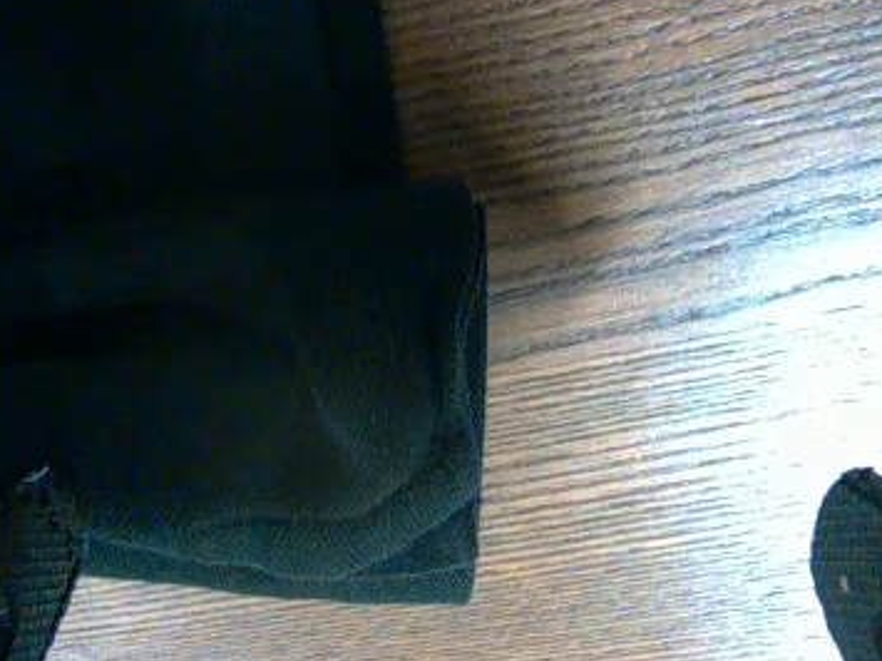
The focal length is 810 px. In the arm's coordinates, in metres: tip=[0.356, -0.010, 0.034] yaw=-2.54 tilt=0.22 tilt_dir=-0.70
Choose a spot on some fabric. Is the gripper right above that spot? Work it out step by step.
Fabric: pixel (48, 234)
Going straight down, the gripper lands at: (453, 402)
Gap right in the image: about -0.069 m
Gap up in the image: about 0.022 m
Image right, in the arm's axes = (cos(yaw), sin(yaw)) = (cos(-2.54), sin(-2.54)) = (-0.824, -0.566)
Image up, in the arm's axes = (-sin(yaw), cos(yaw)) = (0.566, -0.824)
Move = gap right * image right + gap up * image up = -0.069 * (-0.824, -0.566) + 0.022 * (0.566, -0.824) = (0.069, 0.021) m
New position = tip + move = (0.356, -0.010) + (0.069, 0.021) = (0.425, 0.011) m
Length of the move = sqrt(0.069^2 + 0.021^2) = 0.072 m
Lined up (within 0.02 m)? 0.072 >= 0.02, so no
